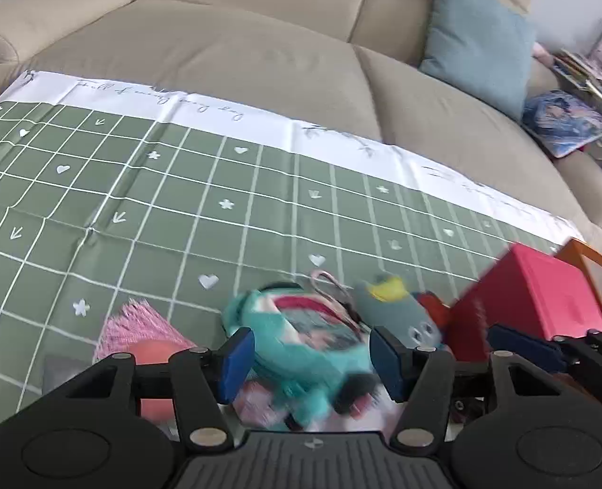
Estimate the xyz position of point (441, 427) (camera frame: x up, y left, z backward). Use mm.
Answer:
(-37, -28, -60)

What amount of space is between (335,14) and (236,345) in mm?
1126

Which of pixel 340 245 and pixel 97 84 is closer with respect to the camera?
pixel 340 245

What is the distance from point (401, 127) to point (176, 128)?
0.42 meters

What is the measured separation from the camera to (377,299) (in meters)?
0.24

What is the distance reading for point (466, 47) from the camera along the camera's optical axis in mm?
886

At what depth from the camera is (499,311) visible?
0.24 m

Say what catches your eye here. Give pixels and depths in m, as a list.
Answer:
- coral ball [155, 354]: 0.180 m
- green checked cloth [75, 219]: 0.268 m
- beige sofa [240, 58]: 0.583 m
- teal plush [306, 356]: 0.180 m

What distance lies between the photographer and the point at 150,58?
0.51 meters

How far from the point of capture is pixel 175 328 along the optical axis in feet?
0.79

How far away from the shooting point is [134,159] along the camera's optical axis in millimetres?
339

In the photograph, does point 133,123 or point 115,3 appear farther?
point 115,3

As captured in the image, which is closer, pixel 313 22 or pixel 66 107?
pixel 66 107

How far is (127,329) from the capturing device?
0.723 ft

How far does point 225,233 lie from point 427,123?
530 millimetres

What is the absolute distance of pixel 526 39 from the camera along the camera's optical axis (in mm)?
904

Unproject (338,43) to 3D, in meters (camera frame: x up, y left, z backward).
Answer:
(0.565, -0.101, -0.870)

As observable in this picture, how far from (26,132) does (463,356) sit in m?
0.53
